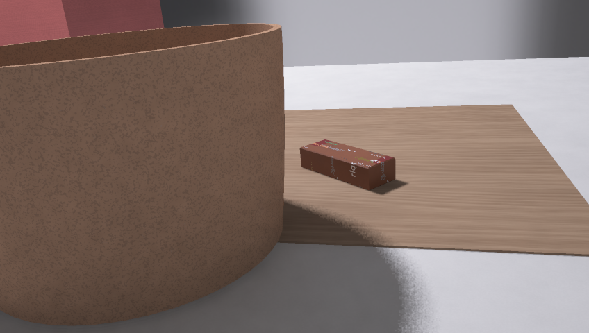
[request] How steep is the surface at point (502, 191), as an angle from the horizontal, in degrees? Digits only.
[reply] 0
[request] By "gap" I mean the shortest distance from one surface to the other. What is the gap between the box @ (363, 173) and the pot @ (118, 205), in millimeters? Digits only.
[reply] 56
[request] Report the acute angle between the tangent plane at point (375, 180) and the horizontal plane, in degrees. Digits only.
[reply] 90
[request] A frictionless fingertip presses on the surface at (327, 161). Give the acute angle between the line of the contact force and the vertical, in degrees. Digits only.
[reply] 90
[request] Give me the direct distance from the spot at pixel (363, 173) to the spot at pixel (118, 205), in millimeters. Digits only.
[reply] 197
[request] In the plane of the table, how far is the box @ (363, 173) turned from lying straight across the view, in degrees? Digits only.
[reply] 52
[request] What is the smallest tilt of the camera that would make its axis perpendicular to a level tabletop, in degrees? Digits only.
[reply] 70
